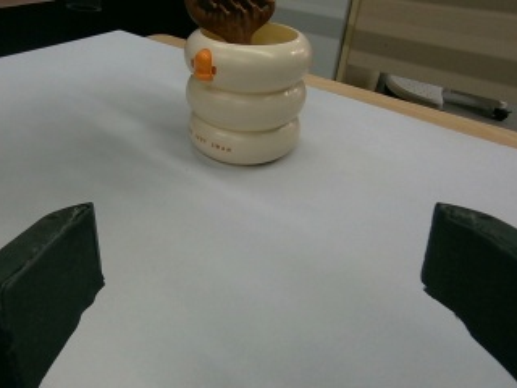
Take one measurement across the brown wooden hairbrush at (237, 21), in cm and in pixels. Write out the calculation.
Actual size ≈ 5.7 cm
Edge pixels: (194, 21), (265, 21)
Size in the image = 265 - 194 = 71 px
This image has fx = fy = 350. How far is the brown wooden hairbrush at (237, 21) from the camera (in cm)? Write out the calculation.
Depth = focal length × actual size / size in the image = 350 × 5.7 / 71 = 28.1 cm
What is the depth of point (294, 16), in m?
1.467
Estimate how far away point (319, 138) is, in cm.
35.0
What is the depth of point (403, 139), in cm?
35.0
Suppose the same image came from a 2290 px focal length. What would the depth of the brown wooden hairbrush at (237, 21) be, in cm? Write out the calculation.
Depth = focal length × actual size / size in the image = 2290 × 5.7 / 71 = 183.8 cm
